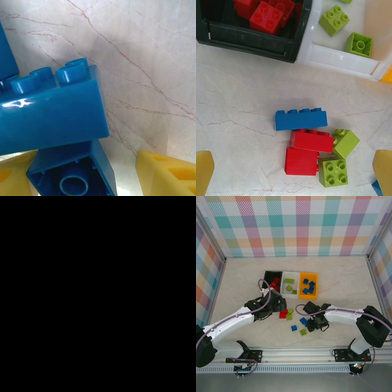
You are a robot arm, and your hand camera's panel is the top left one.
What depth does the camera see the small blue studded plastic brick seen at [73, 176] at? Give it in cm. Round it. Around 7 cm.
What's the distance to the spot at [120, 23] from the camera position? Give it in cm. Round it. The camera is 7 cm from the spot at [120, 23].
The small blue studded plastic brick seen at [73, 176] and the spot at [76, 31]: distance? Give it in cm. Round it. roughly 6 cm
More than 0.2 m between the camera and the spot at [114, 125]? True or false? false
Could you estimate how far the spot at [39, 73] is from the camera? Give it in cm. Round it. About 6 cm.
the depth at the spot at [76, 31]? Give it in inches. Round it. Looks like 3 in.
